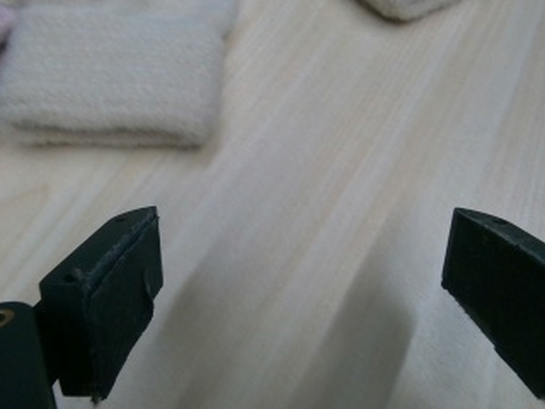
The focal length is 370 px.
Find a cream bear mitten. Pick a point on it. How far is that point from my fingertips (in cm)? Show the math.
Where the fingertips would meet: at (302, 229), depth ≈ 11.4 cm
Cream bear mitten: at (111, 80), depth ≈ 12.7 cm
Ahead = object depth − fingertip depth = 12.7 − 11.4 = 1.3 cm
Right of the fingertips ≈ -6.5 cm
Down from the fingertips ≈ -5.0 cm
Straight-line distance = √(ahead² + right² + down²) = √(1.3² + (-6.5)² + (-5.0)²) = 8.3 cm
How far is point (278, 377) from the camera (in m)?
0.105
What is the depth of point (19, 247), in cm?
11.9
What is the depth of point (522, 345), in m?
0.071
